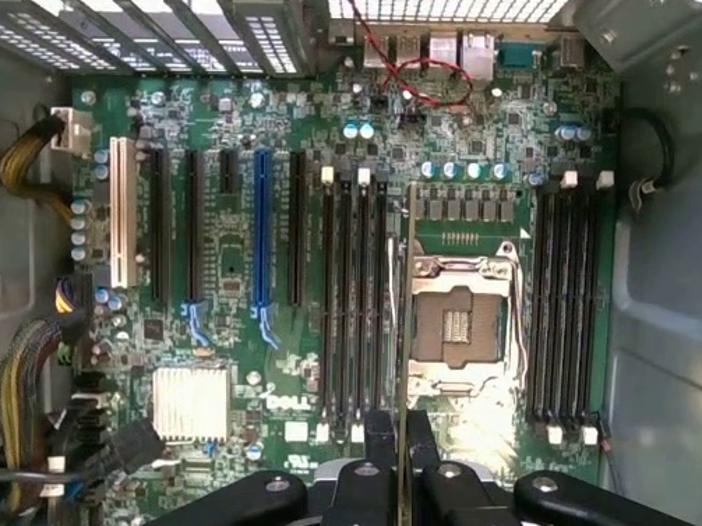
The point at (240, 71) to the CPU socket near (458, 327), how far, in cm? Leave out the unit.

19.4

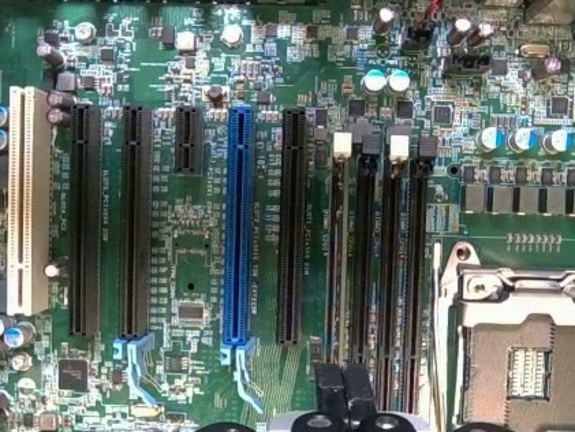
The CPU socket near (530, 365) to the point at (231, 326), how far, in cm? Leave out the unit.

11.8

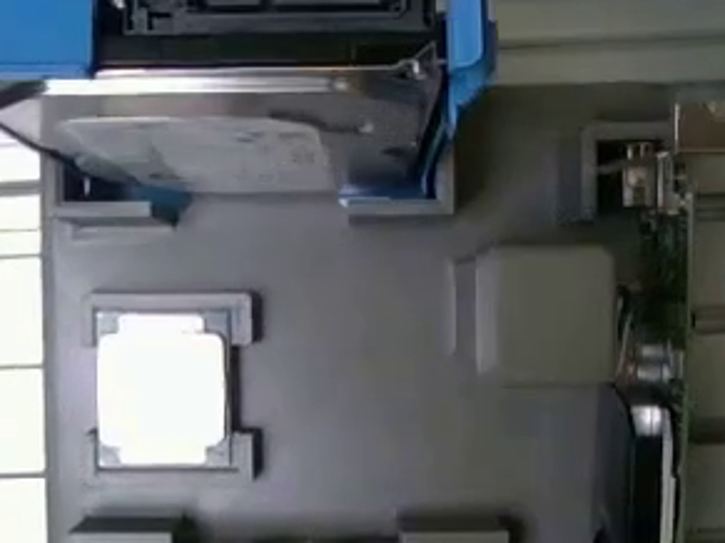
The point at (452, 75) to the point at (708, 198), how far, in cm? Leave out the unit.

19.3

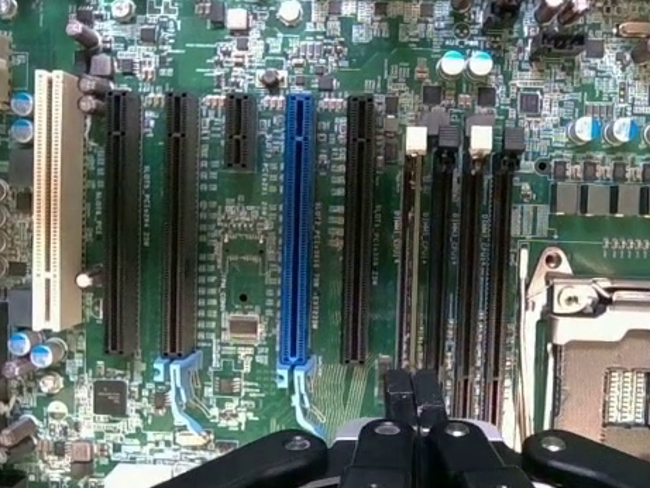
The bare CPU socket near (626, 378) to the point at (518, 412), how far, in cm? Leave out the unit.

3.9

